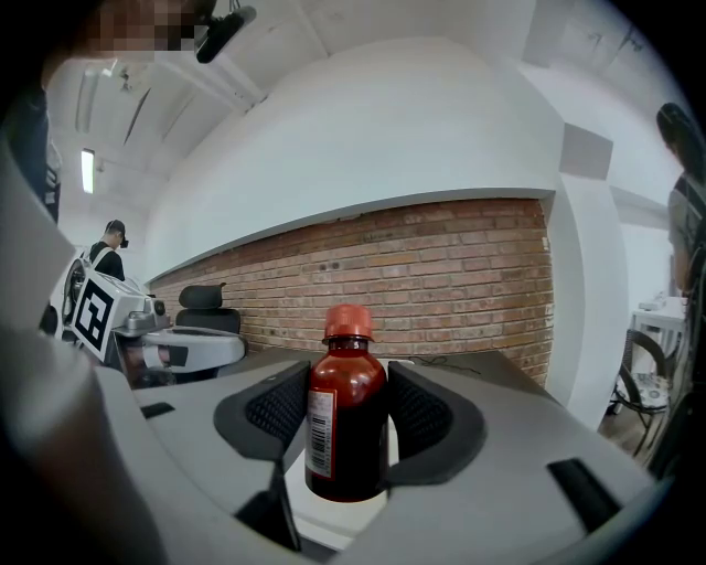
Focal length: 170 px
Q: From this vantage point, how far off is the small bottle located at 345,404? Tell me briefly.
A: About 8 centimetres.
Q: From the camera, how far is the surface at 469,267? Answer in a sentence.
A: That's 64 centimetres.
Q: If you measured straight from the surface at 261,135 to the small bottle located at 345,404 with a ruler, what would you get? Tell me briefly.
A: 155 centimetres or so.
